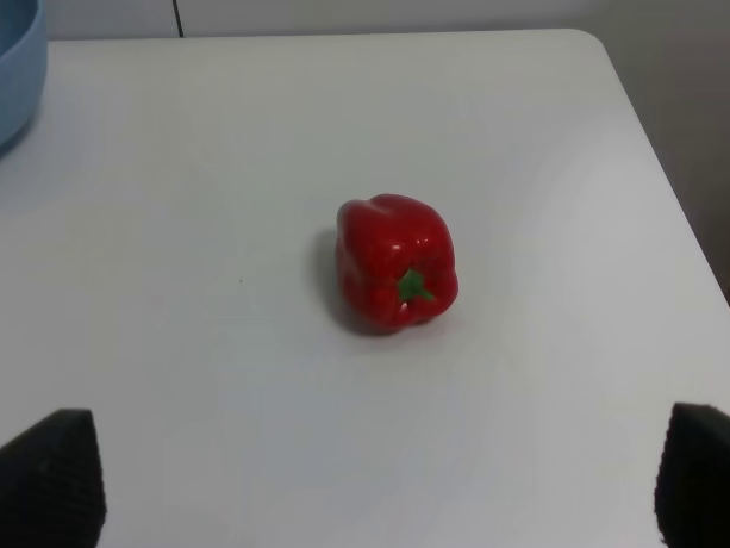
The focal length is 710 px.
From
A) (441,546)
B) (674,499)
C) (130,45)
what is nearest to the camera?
(674,499)

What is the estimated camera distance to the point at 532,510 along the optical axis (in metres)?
0.378

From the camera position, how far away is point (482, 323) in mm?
457

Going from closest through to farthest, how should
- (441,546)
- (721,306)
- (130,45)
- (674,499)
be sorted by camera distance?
1. (674,499)
2. (441,546)
3. (721,306)
4. (130,45)

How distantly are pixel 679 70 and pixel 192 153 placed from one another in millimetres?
502

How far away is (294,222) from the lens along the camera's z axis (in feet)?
1.664

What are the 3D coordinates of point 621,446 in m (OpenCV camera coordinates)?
(0.143, 0.096, 0.402)

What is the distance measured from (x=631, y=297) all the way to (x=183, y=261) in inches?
11.65

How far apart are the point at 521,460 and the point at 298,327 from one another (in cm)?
15.5

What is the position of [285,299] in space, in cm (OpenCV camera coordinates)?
(-5.2, 1.7, 46.4)

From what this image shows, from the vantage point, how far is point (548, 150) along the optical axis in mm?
563

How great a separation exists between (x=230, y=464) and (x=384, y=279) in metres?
0.133

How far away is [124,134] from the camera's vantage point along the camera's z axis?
55.8cm

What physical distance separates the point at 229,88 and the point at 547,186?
271 millimetres

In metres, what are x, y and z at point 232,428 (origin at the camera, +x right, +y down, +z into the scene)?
(-0.074, 0.087, 0.405)

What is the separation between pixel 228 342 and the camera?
1.447ft

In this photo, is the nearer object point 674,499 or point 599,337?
point 674,499

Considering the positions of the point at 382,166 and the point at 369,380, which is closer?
the point at 369,380

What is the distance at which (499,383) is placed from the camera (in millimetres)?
429

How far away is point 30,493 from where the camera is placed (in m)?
0.093

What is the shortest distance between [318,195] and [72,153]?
189 millimetres

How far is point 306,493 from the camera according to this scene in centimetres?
38.2
